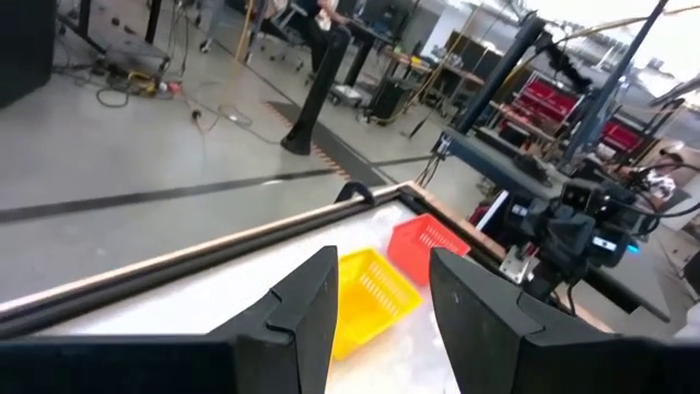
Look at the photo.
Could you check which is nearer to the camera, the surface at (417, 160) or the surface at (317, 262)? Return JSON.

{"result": "surface at (317, 262)"}

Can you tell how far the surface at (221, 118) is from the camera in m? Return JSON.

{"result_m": 2.78}

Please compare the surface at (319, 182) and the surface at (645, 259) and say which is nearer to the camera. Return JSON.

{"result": "surface at (645, 259)"}

